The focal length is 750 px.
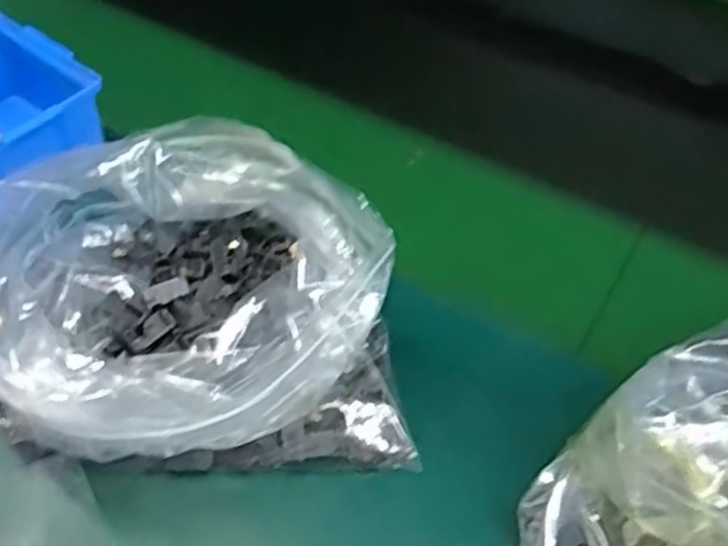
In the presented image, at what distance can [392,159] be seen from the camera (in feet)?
1.73

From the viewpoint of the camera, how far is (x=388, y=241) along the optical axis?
12.50 inches

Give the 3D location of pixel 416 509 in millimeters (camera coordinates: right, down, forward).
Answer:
(23, 106, 345)

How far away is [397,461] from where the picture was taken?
1.161ft

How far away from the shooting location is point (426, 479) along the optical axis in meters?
0.35

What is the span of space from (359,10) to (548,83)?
306 mm

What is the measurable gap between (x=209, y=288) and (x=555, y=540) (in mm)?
190

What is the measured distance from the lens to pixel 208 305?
1.177 feet

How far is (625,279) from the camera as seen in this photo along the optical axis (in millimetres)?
467

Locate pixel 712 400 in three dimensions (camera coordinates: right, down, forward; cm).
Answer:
(12.2, 4.4, 27.4)

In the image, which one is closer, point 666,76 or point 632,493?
point 632,493

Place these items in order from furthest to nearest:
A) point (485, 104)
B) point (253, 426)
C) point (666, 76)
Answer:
1. point (485, 104)
2. point (666, 76)
3. point (253, 426)

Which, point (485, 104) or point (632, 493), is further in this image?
point (485, 104)

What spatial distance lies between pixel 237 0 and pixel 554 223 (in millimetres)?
876

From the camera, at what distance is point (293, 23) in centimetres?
89.0

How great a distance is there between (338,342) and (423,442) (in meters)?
0.08

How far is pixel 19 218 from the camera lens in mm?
369

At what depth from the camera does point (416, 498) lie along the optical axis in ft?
1.14

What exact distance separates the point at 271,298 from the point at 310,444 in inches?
2.74

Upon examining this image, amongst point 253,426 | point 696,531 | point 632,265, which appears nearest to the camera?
point 696,531

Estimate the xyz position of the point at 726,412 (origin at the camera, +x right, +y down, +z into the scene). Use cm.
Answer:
(12.5, 4.8, 27.2)

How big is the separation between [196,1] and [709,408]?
3.620 ft
